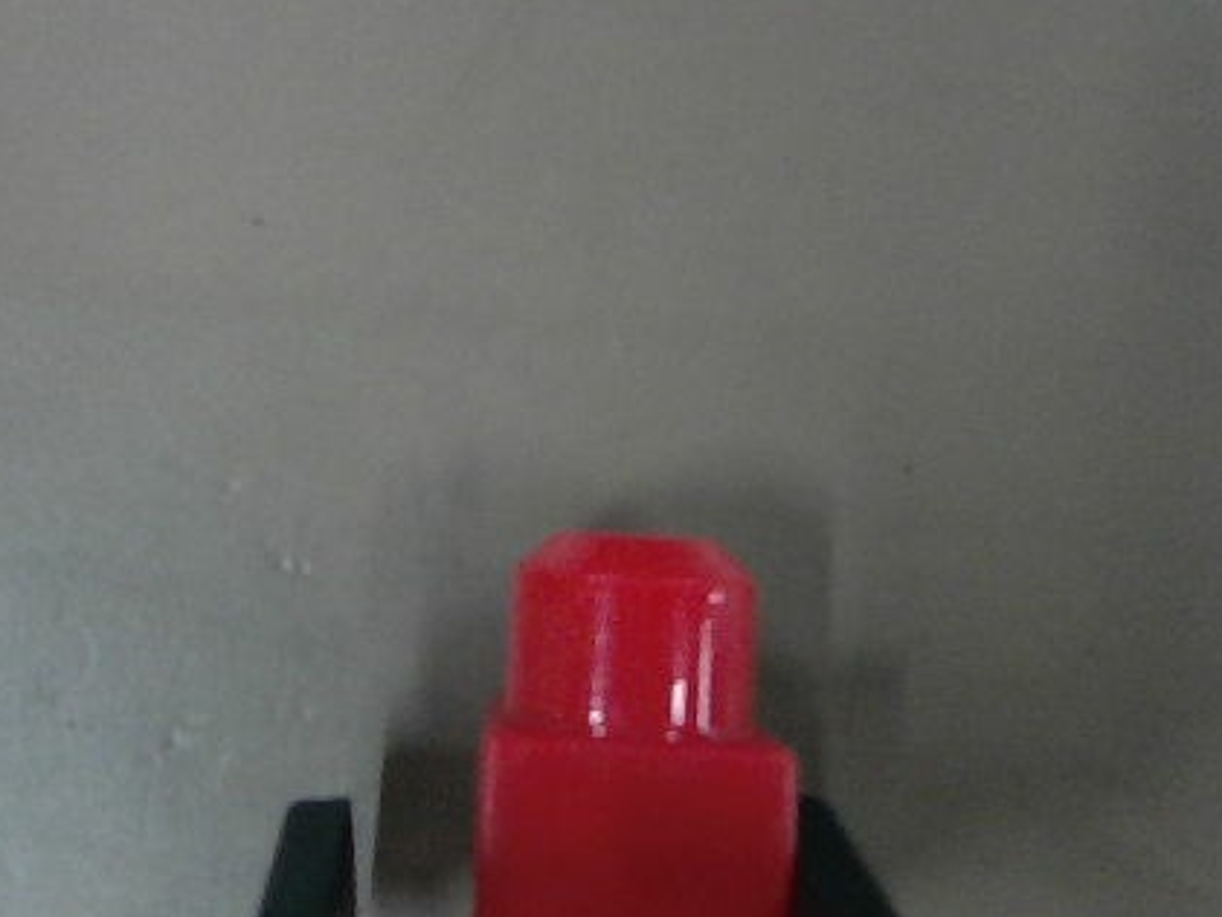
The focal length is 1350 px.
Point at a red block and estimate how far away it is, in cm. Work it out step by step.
Location: (640, 808)
Edge pixels: (478, 807), (795, 816)
Span in pixels = √((795 − 478)² + (816 − 807)²) = 317 px
True span ≈ 3.1 cm
Depth = focal length × true span / span in pixels = 1350 × 3.1 / 317 = 13.2 cm
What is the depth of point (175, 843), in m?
0.17
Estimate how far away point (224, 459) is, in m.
0.17
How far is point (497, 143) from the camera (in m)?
0.17
